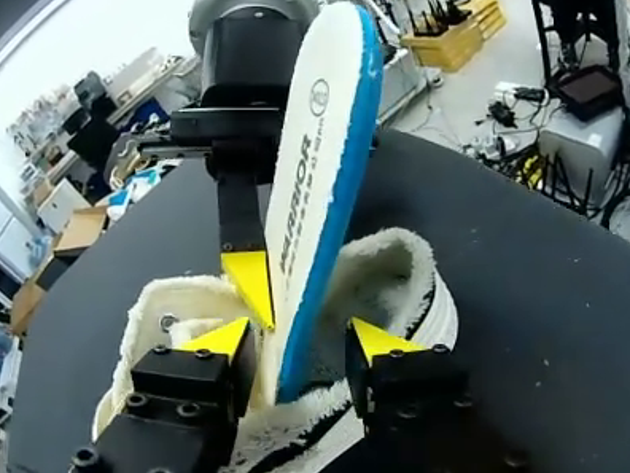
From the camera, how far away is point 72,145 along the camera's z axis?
2.527 metres

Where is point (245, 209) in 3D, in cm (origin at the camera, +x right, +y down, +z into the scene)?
(-3.3, -1.3, 15.7)

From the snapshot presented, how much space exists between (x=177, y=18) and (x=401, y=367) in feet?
15.830

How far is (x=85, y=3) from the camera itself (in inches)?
109.34

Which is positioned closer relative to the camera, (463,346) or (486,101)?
(463,346)

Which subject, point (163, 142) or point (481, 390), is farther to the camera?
point (163, 142)

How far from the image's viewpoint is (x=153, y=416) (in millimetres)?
67

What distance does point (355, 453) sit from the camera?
0.138 m

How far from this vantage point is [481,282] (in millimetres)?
176

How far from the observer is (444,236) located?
0.685 feet

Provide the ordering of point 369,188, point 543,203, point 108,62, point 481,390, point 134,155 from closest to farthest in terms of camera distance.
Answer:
point 481,390 < point 543,203 < point 369,188 < point 134,155 < point 108,62

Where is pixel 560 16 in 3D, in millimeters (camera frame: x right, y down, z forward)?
(1212, -1002, 1026)

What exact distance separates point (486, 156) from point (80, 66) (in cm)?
464.6

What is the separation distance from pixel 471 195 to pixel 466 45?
2.153 meters

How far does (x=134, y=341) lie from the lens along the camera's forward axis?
0.129m

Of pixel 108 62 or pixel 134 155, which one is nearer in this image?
pixel 134 155

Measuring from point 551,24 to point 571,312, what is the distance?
183.7cm

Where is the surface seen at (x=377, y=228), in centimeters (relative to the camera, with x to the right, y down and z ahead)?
(4.6, -0.5, 24.3)

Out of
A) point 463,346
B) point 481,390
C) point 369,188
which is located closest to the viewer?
point 481,390

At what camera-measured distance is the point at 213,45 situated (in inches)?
6.46

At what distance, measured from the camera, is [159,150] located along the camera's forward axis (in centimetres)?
16.2

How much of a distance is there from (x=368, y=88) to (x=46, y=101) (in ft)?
16.514

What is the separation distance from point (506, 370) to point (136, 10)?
487.1cm
